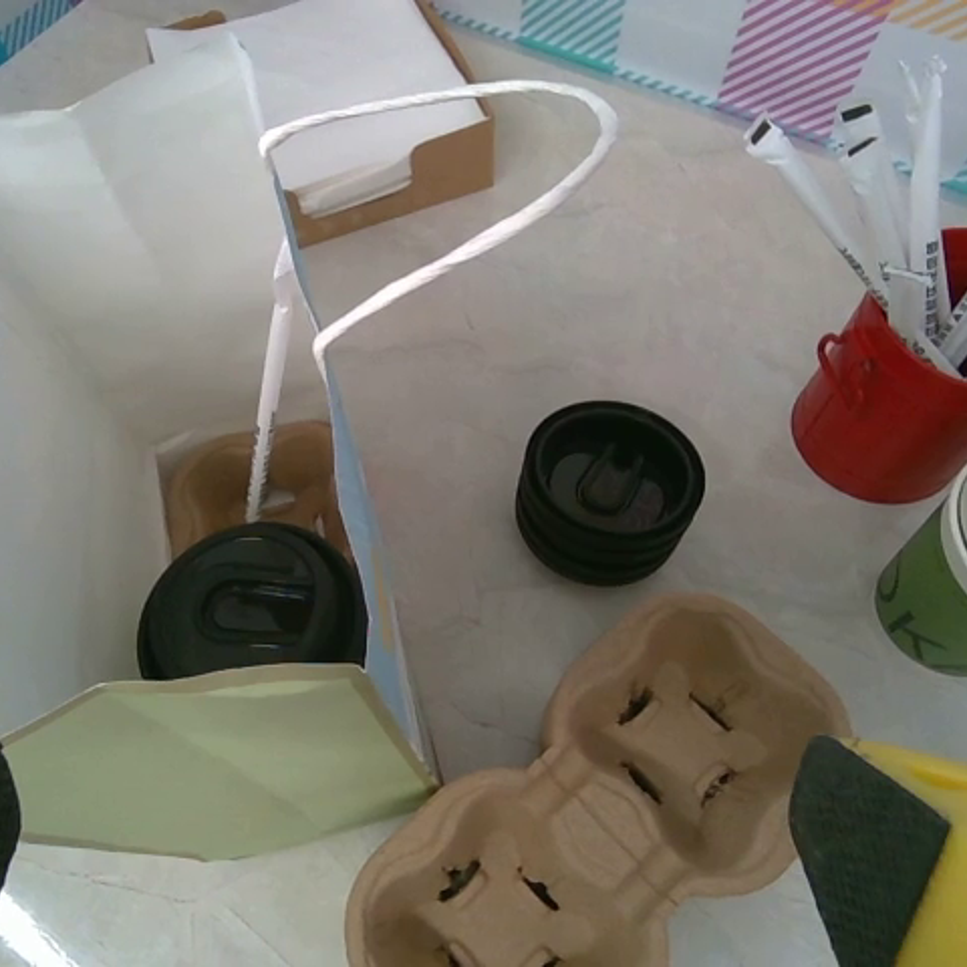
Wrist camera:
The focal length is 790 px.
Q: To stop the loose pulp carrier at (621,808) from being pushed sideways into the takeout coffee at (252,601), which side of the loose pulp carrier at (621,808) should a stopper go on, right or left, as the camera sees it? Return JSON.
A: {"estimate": "left"}
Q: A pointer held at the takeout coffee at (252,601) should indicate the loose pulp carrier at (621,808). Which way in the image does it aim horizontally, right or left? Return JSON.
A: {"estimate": "right"}
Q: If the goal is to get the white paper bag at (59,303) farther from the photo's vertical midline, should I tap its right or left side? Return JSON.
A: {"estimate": "right"}
